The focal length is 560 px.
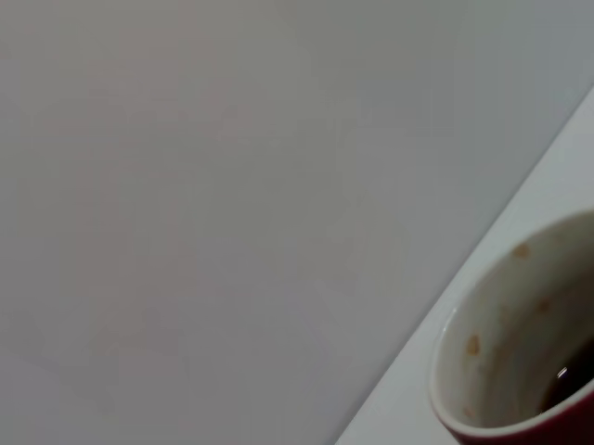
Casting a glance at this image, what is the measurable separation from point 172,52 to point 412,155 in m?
0.213

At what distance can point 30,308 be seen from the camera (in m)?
0.354

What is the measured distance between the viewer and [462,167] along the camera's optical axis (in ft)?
1.624

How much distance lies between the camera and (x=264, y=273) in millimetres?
389

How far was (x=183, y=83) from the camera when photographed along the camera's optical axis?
375 millimetres

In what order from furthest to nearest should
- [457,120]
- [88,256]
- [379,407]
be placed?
[457,120] → [379,407] → [88,256]

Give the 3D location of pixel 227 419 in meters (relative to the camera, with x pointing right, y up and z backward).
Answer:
(-0.042, -0.131, -0.381)

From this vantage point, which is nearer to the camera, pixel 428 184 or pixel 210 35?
pixel 210 35

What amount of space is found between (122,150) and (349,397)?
9.71 inches

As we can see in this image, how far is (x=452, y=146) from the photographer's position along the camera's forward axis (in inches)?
19.33

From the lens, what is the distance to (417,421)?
397 mm

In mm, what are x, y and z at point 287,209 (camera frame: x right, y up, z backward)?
(-2, 11, -394)

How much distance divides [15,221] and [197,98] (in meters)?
0.138

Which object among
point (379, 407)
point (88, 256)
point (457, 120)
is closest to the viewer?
point (88, 256)

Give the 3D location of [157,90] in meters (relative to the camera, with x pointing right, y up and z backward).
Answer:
(-0.087, 0.088, -0.371)

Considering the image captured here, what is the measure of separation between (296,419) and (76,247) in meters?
0.195

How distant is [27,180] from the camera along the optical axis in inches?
13.94

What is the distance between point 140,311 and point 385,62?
0.276 m

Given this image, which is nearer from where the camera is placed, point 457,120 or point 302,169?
point 302,169

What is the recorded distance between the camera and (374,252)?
44.5 centimetres

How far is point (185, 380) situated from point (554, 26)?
45.1 cm

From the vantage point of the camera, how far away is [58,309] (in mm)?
358
